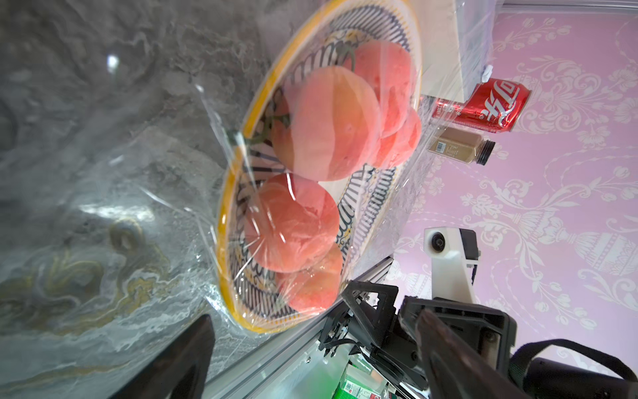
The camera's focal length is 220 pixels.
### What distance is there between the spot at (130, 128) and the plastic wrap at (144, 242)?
~45 millimeters

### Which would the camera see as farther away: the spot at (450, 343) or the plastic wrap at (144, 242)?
the plastic wrap at (144, 242)

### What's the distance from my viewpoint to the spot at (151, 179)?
~89 millimeters

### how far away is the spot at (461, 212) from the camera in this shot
~634 millimeters

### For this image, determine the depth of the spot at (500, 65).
~600 millimeters

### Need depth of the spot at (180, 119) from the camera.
~89 millimeters

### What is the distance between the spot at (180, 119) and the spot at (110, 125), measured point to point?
~22 millimeters

